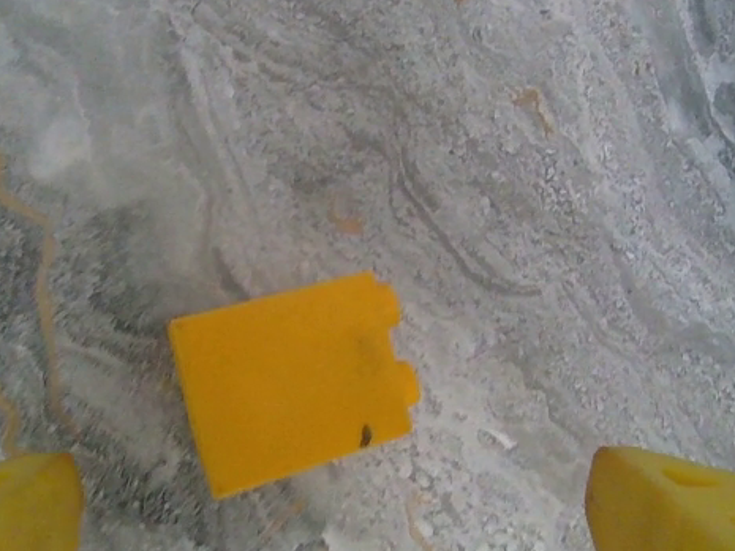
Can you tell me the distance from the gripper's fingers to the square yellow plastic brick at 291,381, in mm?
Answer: 22
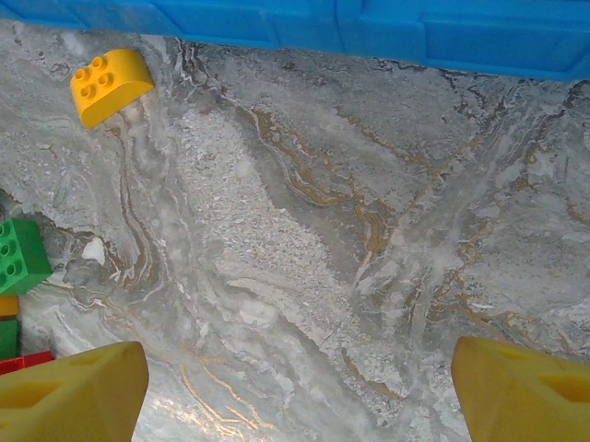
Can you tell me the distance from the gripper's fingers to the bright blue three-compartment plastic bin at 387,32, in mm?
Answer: 155
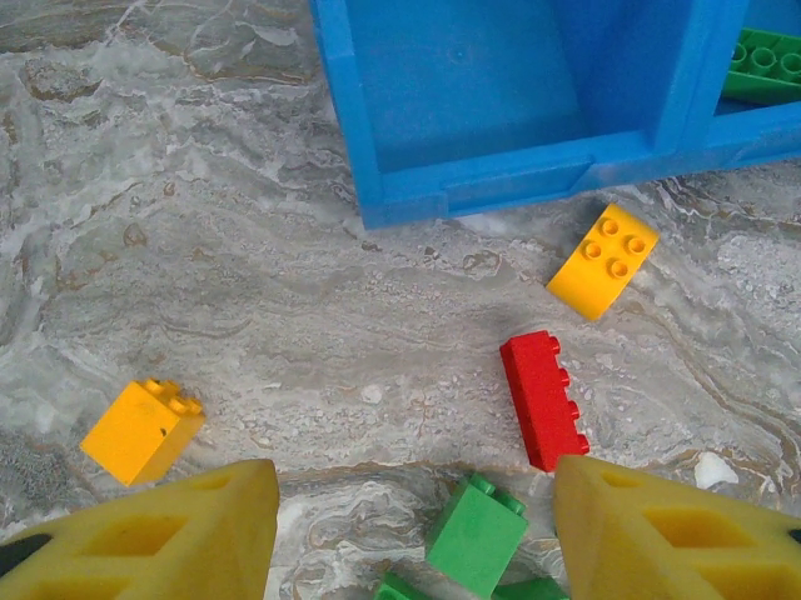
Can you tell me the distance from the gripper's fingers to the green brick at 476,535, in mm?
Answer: 144
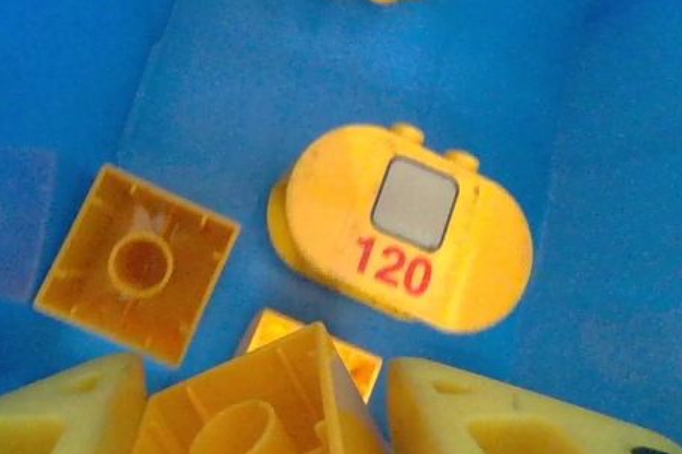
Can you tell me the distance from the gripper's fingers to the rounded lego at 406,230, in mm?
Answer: 58
